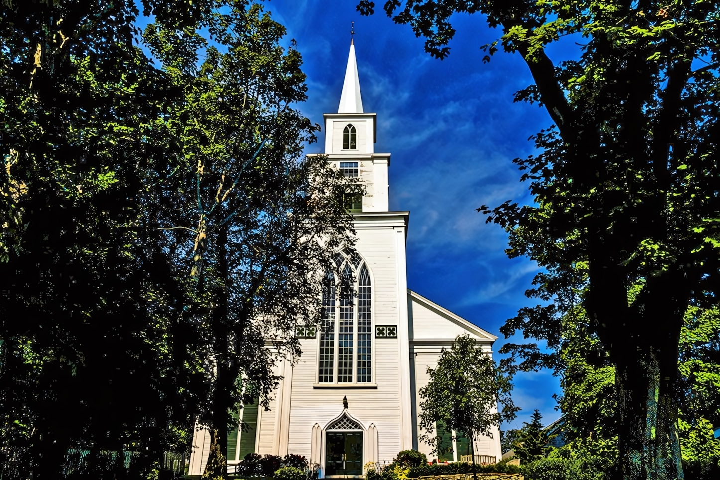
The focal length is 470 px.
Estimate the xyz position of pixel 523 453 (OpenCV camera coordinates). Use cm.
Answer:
(948, 1236, 2730)

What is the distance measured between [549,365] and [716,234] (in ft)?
46.5

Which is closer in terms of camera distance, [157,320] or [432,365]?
[157,320]

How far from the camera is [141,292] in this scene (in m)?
5.78

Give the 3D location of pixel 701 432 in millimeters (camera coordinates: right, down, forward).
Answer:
(11075, 6252, 15266)

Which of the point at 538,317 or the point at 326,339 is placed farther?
the point at 326,339

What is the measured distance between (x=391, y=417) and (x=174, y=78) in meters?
20.1

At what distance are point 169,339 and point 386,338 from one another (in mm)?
18273

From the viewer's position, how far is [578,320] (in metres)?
17.8

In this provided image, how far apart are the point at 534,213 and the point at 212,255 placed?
446 inches

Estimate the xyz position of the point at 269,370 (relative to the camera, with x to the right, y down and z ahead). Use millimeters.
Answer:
(-3228, 4642, 16734)

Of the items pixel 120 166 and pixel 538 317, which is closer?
pixel 120 166

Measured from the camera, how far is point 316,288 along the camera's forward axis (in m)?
18.7

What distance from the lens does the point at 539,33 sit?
7.17 m

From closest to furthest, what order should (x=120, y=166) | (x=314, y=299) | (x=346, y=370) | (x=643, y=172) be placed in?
(x=120, y=166) < (x=643, y=172) < (x=314, y=299) < (x=346, y=370)

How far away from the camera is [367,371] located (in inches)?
1050

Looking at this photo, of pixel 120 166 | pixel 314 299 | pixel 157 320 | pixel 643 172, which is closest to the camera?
pixel 120 166

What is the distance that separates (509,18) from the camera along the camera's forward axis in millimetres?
7934

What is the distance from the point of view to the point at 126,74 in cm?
656

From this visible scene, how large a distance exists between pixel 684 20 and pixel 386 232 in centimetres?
2336

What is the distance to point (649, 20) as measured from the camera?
731 cm

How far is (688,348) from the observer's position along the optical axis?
16.3 metres

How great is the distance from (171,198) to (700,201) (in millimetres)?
12641
